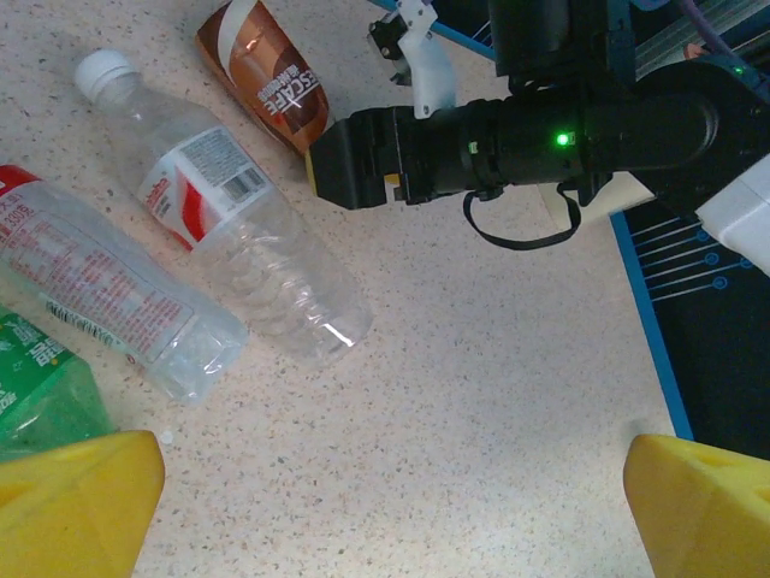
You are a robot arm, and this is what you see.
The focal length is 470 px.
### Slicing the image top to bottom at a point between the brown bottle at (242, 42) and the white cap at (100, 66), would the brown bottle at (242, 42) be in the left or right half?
right

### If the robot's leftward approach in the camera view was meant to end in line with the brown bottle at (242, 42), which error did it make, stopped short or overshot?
stopped short

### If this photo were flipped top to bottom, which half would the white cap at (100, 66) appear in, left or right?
left

